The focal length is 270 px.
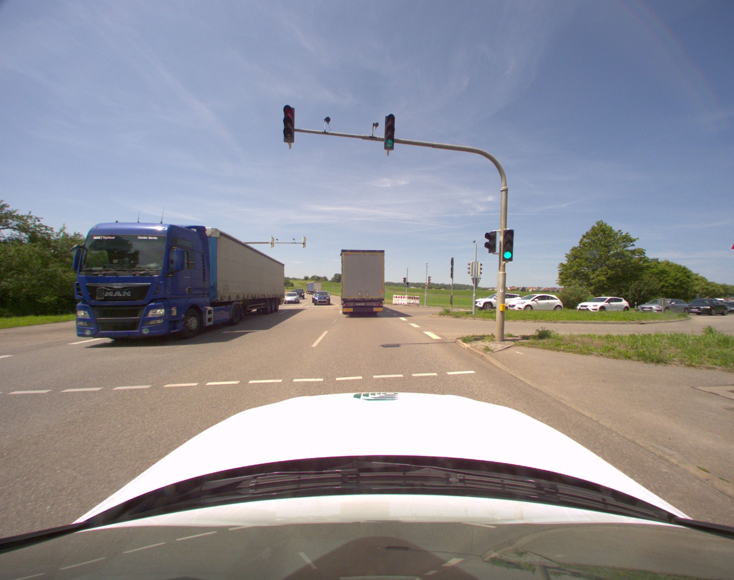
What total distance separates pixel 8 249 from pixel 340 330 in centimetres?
1852

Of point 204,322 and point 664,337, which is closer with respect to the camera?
point 664,337

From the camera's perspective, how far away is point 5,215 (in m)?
16.6

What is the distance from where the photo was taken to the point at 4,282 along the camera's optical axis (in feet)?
48.5

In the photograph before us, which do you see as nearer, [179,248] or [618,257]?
[179,248]

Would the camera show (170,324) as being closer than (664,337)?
No

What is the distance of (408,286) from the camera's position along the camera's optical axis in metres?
31.4

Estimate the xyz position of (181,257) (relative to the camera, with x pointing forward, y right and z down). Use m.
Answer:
(10.47, -7.26, -1.16)

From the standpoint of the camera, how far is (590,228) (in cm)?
3528

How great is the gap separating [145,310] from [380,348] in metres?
7.31

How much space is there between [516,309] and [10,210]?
32.3 metres

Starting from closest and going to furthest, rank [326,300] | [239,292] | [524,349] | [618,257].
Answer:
[524,349] → [239,292] → [326,300] → [618,257]

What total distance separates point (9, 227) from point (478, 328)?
27.2m

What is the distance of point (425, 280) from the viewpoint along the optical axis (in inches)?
1158

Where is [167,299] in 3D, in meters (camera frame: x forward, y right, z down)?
(8.38, -6.24, 0.33)

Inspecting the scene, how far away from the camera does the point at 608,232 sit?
33366 millimetres

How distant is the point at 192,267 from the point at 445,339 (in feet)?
27.5

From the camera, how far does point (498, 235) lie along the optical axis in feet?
25.5

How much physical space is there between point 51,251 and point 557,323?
3278 centimetres

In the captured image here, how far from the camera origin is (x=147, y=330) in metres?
8.31

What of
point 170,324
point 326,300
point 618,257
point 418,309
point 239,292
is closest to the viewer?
point 170,324

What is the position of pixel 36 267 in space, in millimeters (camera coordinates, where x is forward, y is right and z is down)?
(15419, -18839, -1137)

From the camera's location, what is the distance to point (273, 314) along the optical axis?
19725mm
